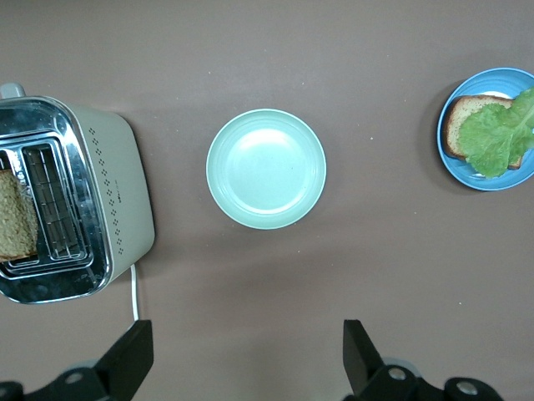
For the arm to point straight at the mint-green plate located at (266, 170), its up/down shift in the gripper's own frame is 8.6 cm up.
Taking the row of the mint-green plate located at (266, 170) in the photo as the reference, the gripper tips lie below it.
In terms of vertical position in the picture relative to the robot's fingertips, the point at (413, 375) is further down.
